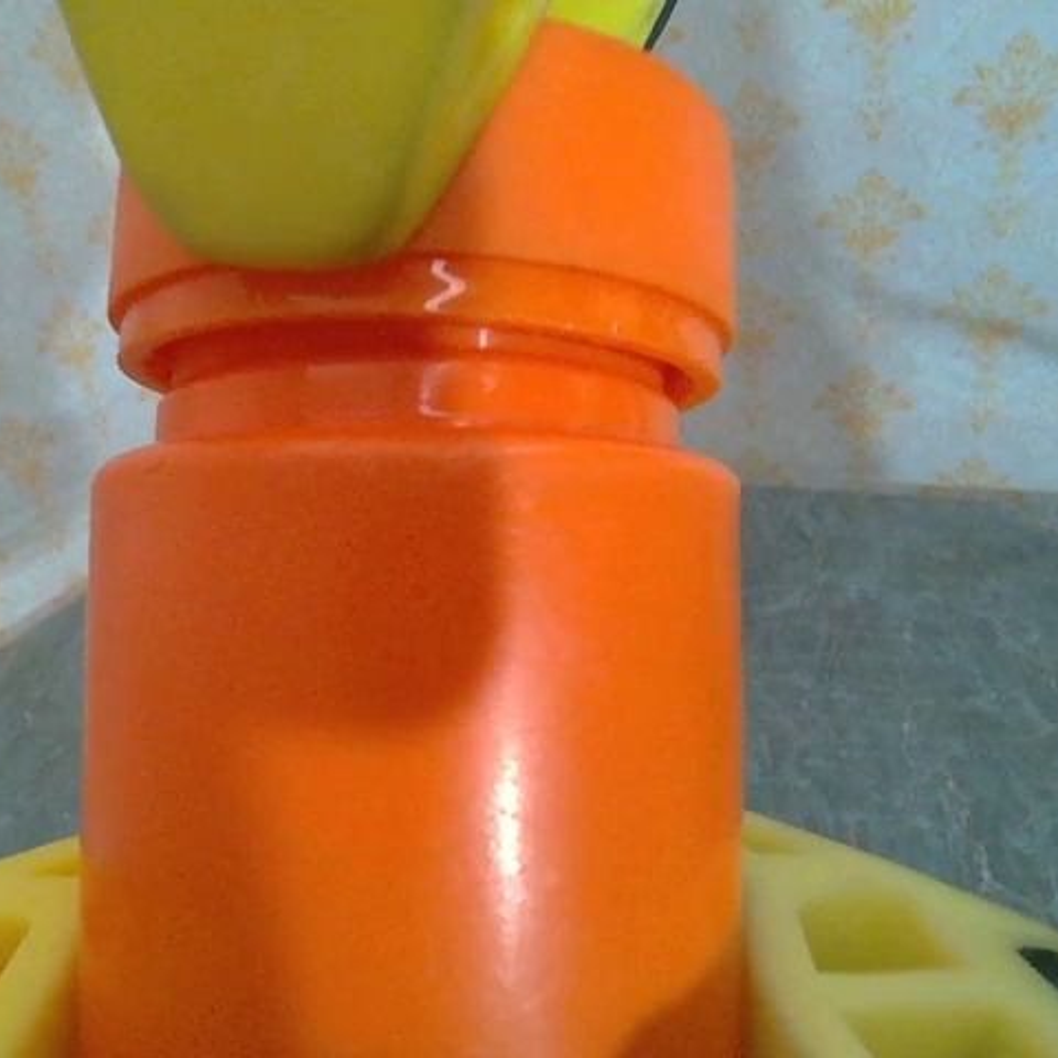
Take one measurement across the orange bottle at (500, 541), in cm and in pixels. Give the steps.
Actual size: about 4.8 cm
Edges: (93, 541), (737, 541)
Apparent size = 737 - 93 = 644 px
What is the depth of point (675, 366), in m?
0.07
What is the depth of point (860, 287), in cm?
55.7
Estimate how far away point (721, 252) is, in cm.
6.5
